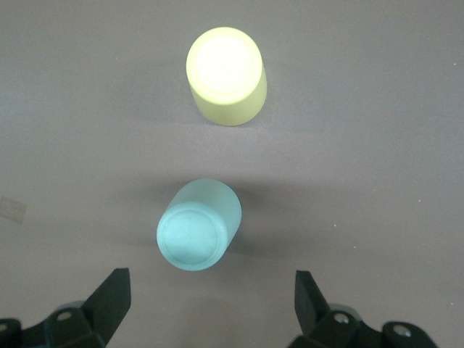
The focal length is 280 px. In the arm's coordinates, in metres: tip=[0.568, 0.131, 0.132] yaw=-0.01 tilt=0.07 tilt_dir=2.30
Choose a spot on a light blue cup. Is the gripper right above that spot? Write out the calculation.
Light blue cup: pixel (199, 224)
Going straight down, the gripper lands at: (222, 247)
Gap right in the picture ≈ -0.018 m
Gap up in the picture ≈ 0.019 m
Picture right, in the arm's axes = (cos(yaw), sin(yaw)) = (cos(-0.01), sin(-0.01)) = (1.000, -0.010)
Picture up, in the arm's axes = (-sin(yaw), cos(yaw)) = (0.010, 1.000)
Move = gap right × picture right + gap up × picture up = -0.018 × (1.000, -0.010) + 0.019 × (0.010, 1.000) = (-0.018, 0.019) m
Target = tip + move = (0.568, 0.131) + (-0.018, 0.019) = (0.550, 0.150) m
Distance to move = √((-0.018)² + 0.019²) = 0.026 m
Lined up (within 0.02 m)? 0.026 ≥ 0.02, so no
